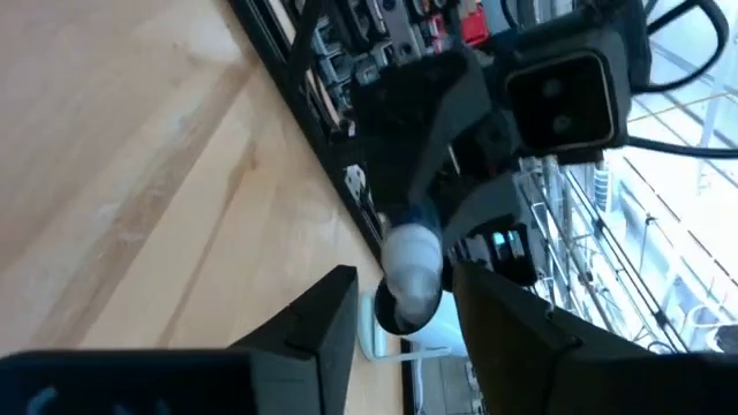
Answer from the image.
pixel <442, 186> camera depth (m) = 0.172
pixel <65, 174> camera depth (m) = 0.193
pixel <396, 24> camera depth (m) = 0.163
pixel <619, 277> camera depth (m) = 3.898
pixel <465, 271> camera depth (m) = 0.098
